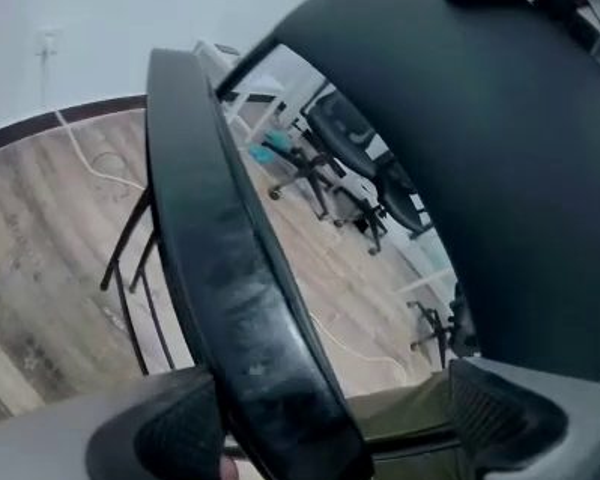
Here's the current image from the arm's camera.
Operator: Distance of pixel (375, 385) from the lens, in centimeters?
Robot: 106.8 centimeters
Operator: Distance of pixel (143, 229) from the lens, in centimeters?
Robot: 77.8 centimeters
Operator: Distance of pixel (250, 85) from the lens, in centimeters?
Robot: 94.1 centimeters
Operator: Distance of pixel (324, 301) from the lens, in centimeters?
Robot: 118.6 centimeters
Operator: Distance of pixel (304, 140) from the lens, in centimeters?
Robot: 204.0 centimeters
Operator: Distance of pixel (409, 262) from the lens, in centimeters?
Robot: 223.8 centimeters
